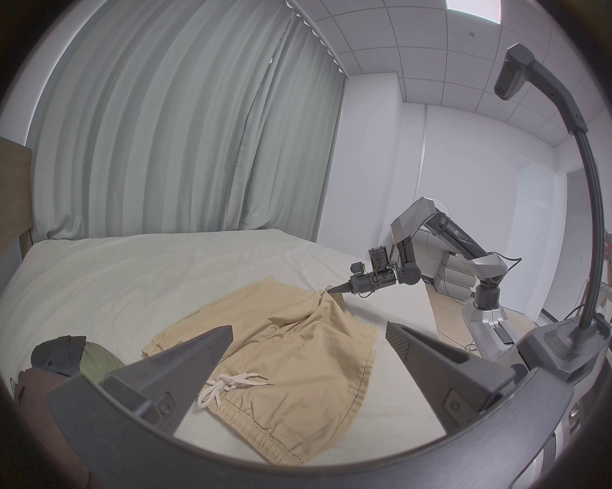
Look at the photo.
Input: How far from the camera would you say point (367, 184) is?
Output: about 207.1 centimeters
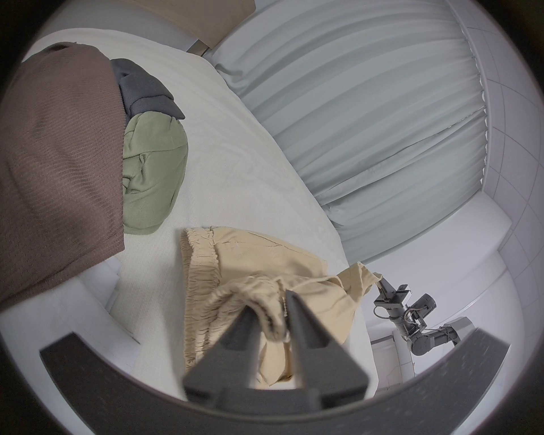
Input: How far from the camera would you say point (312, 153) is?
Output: about 104.9 centimeters
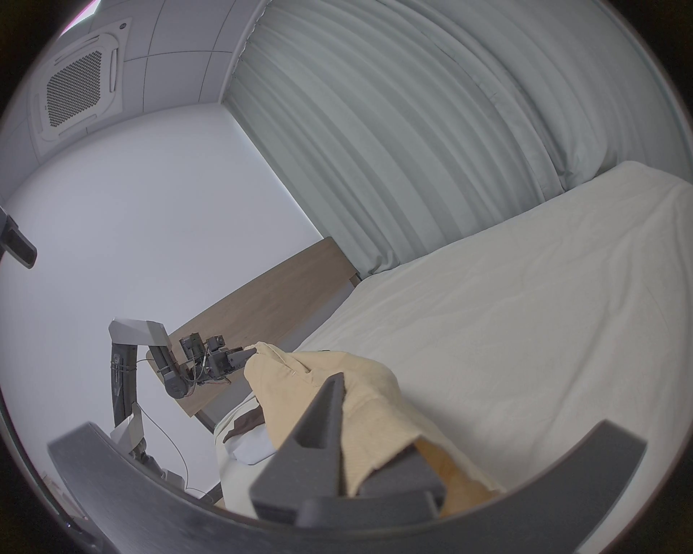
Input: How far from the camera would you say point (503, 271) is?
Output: about 48.0 centimeters
